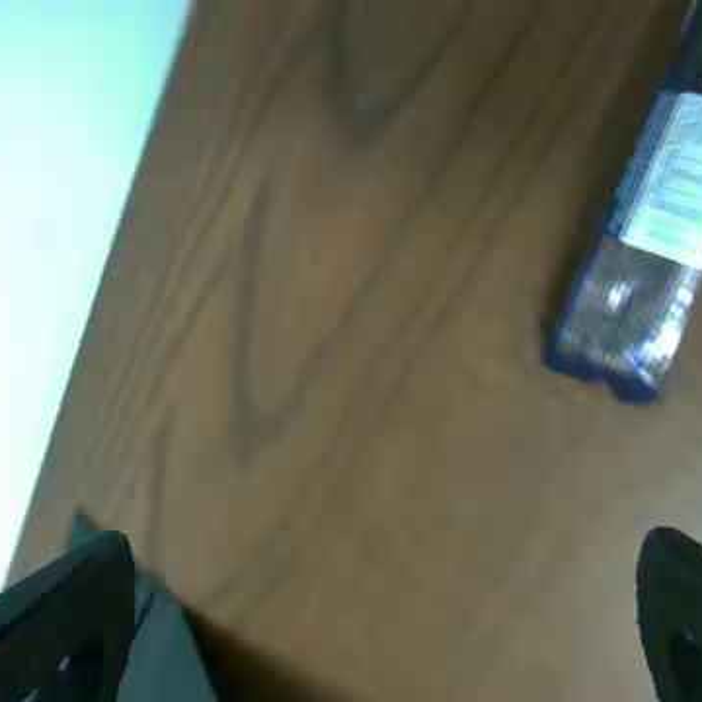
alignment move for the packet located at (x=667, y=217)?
0.076 meters right / 0.033 meters up
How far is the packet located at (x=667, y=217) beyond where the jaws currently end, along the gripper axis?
0.095 meters
